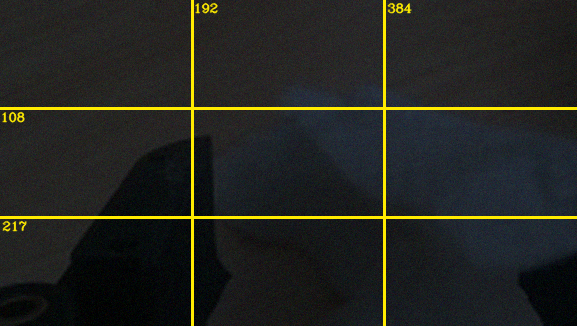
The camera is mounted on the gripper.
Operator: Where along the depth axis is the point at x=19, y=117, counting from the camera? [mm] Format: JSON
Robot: {"answer_mm": 187}
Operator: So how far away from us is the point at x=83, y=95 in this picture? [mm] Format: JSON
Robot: {"answer_mm": 193}
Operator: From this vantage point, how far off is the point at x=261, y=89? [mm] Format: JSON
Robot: {"answer_mm": 197}
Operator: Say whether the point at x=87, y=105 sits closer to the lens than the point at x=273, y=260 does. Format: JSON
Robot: {"answer": false}
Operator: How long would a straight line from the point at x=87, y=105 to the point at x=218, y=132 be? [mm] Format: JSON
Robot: {"answer_mm": 39}
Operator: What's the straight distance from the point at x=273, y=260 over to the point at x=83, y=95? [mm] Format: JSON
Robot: {"answer_mm": 76}
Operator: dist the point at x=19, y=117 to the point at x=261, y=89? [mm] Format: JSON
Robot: {"answer_mm": 68}
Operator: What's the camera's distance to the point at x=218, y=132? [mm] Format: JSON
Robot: {"answer_mm": 185}
